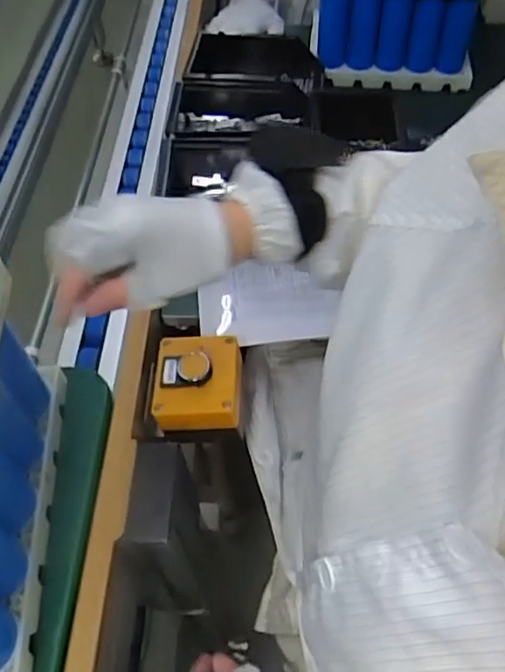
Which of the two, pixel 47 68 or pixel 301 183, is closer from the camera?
pixel 301 183

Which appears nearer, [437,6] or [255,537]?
[437,6]

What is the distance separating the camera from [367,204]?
1.377ft

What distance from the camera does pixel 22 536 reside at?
435mm

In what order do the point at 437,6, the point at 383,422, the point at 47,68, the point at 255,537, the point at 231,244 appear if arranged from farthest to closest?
the point at 47,68 → the point at 255,537 → the point at 437,6 → the point at 231,244 → the point at 383,422

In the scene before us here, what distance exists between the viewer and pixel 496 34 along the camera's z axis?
2.926 feet

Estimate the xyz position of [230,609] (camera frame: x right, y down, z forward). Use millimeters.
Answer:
(-37, 475, 1094)

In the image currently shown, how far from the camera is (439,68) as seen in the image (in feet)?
2.587

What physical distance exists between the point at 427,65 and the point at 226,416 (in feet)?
1.900

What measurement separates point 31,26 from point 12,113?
0.220 m

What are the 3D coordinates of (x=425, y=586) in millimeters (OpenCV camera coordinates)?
(82, 117, 291)

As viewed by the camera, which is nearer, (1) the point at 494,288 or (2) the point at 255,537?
(1) the point at 494,288

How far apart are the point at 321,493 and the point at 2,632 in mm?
218

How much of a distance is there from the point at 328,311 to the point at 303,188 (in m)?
0.196

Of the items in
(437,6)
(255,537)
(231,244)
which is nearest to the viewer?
(231,244)

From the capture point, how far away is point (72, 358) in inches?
21.46

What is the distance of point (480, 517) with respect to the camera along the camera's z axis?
0.875 feet

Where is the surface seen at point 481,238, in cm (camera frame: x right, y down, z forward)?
(10.9, -4.6, 27.7)

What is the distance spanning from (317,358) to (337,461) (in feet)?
1.094

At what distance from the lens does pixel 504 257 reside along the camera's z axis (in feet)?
0.888

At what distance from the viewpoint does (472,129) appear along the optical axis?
299mm

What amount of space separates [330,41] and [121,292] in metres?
0.580

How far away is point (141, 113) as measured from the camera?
79.3 centimetres
